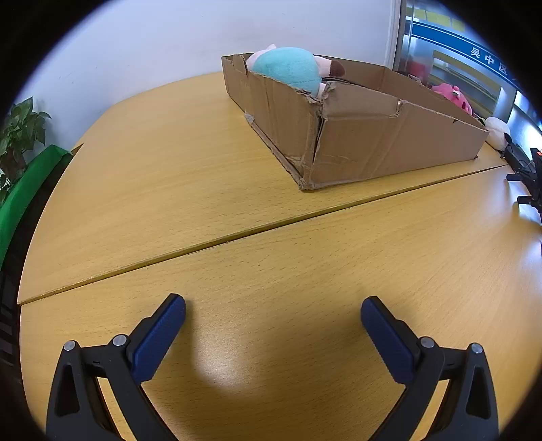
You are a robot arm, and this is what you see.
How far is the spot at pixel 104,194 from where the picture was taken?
Looks like 17.5 cm.
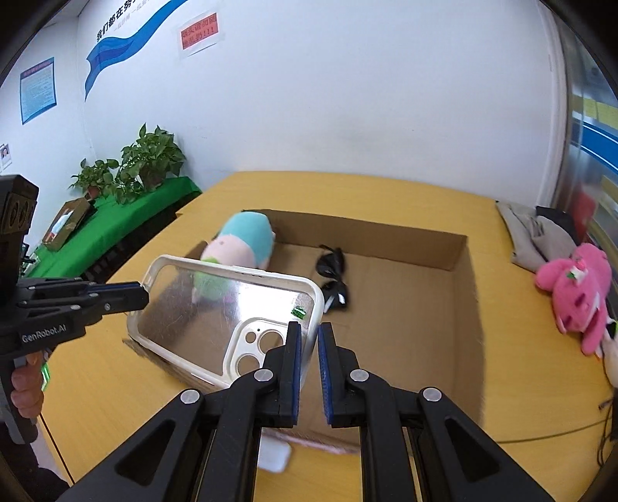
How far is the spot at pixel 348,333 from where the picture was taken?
Looks like 33.3 cm.
